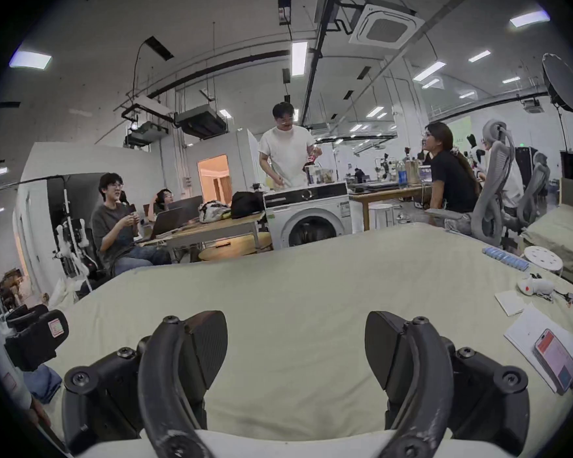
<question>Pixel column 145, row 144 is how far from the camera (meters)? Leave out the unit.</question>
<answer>4.520</answer>
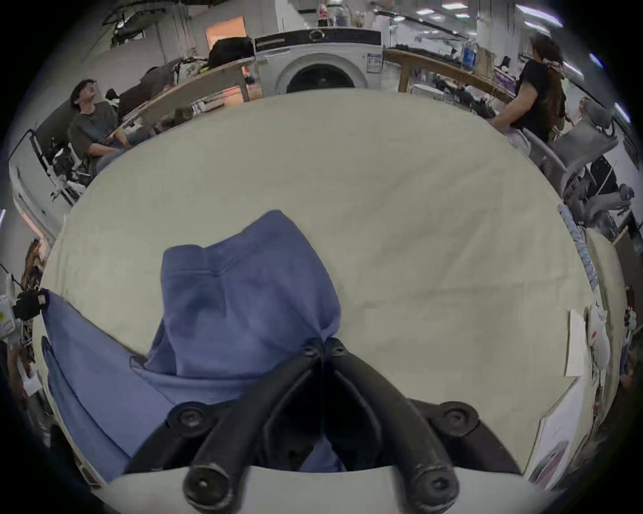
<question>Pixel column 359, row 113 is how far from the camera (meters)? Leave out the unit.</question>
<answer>0.313</answer>
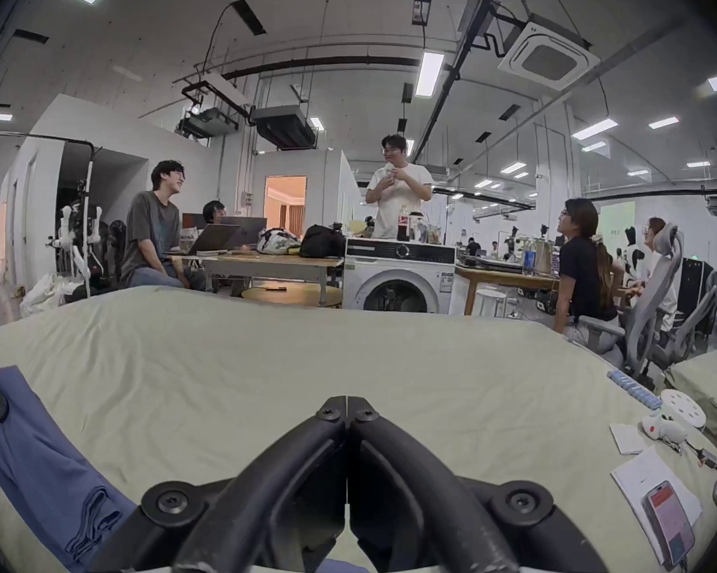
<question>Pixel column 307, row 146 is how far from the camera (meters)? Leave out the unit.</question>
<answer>5.607</answer>
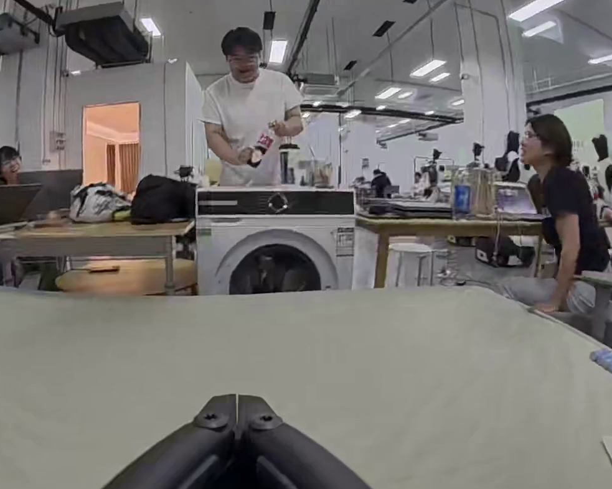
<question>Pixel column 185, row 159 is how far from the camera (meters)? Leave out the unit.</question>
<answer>5.770</answer>
